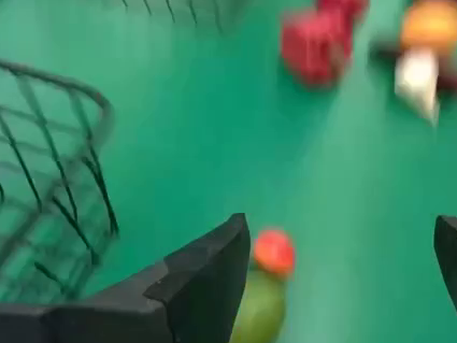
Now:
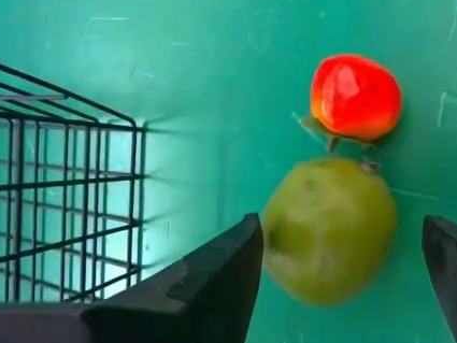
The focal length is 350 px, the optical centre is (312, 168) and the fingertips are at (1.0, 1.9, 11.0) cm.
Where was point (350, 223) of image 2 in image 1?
[268, 314]
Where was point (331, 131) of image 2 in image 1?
[265, 269]
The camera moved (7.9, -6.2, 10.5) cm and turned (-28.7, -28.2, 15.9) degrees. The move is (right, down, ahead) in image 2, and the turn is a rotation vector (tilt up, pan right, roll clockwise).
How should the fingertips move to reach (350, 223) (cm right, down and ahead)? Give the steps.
In image 1: (268, 314)
Lens distortion: small
Corrected for the turn = (268, 314) rotated by (28.7, 28.2, -15.9) degrees = (463, 115)
Parallax in x = 463 - 350 = 113 px
Pixels from centre = 463 - 312 = 151 px
Depth = (focal length * move right - pixels from centre * move ahead) / parallax = (350 * 7.9 - 151 * 10.5) / 113 = (2765 - 1585.5) / 113 = 1179.5 / 113 = 10.4 cm
Right of the camera = (x - centre x) * depth / focal length = (350 - 312) * 10.4 / 350 = 1.1 cm
Down from the camera = (y - centre y) * depth / focal length = (223 - 168) * 10.4 / 350 = 1.6 cm
Offset = (right, down, depth) - fingertips = (1.1, 1.6, 10.4) - (1.0, 1.9, 11.0) = (0.1, -0.3, -0.6) cm
Is that point where the fingertips would close? yes
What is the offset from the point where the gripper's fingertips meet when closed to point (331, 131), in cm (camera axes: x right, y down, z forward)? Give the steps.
In image 1: (265, 269)
Lens distortion: small
Corrected for the turn = (265, 269) rotated by (28.7, 28.2, -15.9) degrees = (450, 72)
Parallax in x = 450 - 331 = 119 px
Pixels from centre = 450 - 312 = 138 px
Depth = (focal length * move right - pixels from centre * move ahead) / parallax = (350 * 7.9 - 138 * 10.5) / 119 = (2765 - 1449) / 119 = 1316 / 119 = 11.1 cm
Right of the camera = (x - centre x) * depth / focal length = (331 - 312) * 11.1 / 350 = 0.6 cm
Down from the camera = (y - centre y) * depth / focal length = (131 - 168) * 11.1 / 350 = -1.2 cm
Offset = (right, down, depth) - fingertips = (0.6, -1.2, 11.1) - (1.0, 1.9, 11.0) = (-0.4, -3.1, 0.1) cm
Is that point where the fingertips would close? no
